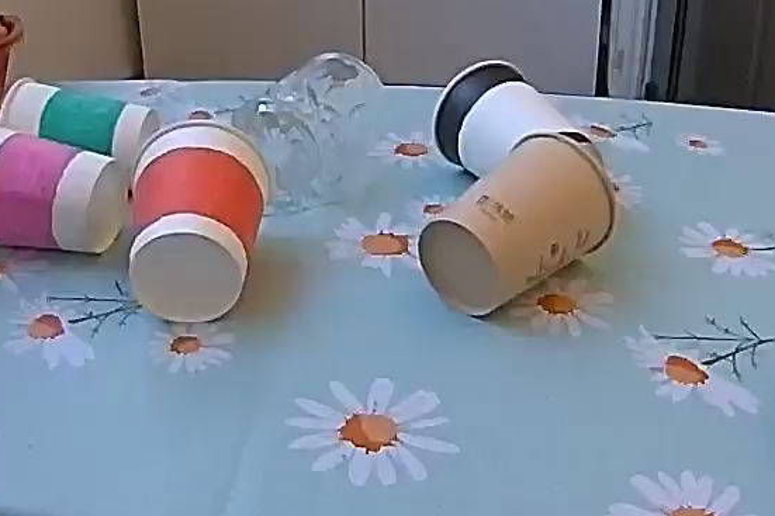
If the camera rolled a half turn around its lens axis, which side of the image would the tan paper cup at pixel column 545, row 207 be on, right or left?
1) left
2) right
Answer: 1) left
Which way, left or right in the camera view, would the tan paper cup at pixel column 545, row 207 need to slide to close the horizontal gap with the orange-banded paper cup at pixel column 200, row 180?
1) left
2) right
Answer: 1) left
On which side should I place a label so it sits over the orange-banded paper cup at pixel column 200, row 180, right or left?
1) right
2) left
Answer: 2) left
